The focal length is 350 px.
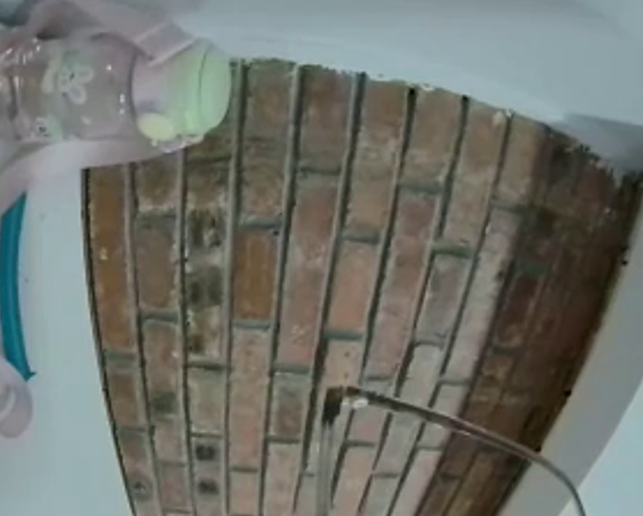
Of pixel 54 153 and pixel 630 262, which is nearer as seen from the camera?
pixel 54 153

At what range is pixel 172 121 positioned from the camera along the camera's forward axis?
239mm

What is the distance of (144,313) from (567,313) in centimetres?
59.4

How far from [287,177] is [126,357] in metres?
0.316

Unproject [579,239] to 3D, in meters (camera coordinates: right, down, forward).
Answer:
(0.355, -0.047, 0.441)

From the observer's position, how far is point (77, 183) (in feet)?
1.240

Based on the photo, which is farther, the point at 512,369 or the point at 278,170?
the point at 512,369

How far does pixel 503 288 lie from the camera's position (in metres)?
0.447

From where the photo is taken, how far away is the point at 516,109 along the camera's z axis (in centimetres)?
40.3

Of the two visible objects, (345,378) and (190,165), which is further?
(345,378)

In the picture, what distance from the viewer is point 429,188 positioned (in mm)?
420

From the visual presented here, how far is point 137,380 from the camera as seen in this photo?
0.435 meters

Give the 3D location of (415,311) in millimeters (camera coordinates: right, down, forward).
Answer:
(122, 65, 445)

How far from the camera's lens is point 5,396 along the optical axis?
0.779ft

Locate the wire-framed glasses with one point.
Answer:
[466, 426]

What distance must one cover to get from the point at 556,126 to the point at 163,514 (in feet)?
2.827

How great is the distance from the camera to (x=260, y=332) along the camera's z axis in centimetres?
43.5

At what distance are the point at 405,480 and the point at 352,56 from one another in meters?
0.608
